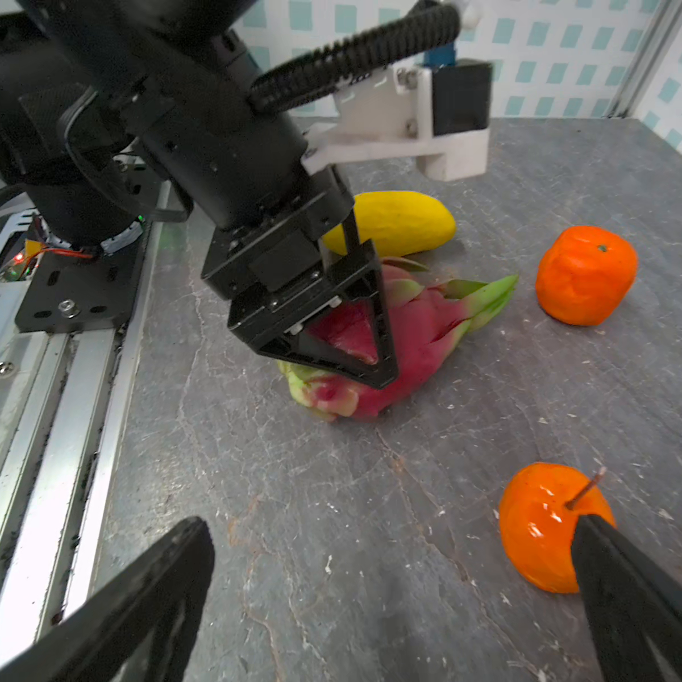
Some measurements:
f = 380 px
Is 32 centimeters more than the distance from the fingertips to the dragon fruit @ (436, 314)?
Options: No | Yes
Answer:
Yes
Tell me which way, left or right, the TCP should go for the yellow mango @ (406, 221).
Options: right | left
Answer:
right
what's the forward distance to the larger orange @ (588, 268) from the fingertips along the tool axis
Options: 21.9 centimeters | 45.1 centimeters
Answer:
21.9 centimeters
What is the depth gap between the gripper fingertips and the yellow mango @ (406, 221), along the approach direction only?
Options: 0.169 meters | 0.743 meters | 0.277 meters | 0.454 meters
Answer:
0.277 meters
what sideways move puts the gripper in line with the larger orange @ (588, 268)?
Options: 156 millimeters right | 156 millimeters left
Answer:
156 millimeters right
